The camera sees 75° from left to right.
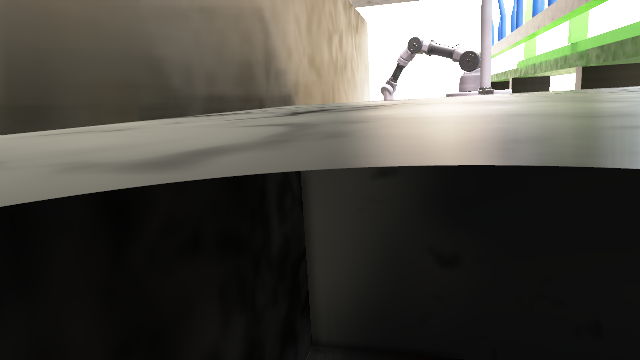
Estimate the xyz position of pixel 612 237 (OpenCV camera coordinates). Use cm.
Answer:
(15.7, 3.1, 22.6)

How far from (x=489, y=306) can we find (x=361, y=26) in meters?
0.38

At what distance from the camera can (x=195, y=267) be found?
0.14 metres

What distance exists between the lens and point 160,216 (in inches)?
4.88

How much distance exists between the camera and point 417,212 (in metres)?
0.25

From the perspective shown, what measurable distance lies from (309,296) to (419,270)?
0.243 feet

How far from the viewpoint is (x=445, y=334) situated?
260 millimetres

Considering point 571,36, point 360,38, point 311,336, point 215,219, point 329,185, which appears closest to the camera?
point 215,219

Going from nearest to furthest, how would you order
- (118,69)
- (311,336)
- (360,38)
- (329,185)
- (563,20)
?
(118,69)
(329,185)
(311,336)
(360,38)
(563,20)

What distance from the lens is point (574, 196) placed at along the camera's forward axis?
22.6 centimetres

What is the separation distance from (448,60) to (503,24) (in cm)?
247.5

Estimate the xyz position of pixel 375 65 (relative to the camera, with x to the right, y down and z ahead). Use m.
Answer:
(0.930, -1.918, 7.043)

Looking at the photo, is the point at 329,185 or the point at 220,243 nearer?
the point at 220,243

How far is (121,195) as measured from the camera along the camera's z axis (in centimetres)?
10.8

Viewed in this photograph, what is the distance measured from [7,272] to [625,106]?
0.10 metres

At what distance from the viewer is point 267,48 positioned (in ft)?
0.69

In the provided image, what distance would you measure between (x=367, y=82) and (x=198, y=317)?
0.47 metres

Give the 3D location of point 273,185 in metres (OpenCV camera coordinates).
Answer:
(-0.024, 0.003, 0.215)

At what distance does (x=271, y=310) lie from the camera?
0.21 meters

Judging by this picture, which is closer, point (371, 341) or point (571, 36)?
point (371, 341)

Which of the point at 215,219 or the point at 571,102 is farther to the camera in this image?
the point at 215,219

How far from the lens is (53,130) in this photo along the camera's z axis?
8.6 centimetres

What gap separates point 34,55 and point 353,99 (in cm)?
38.5
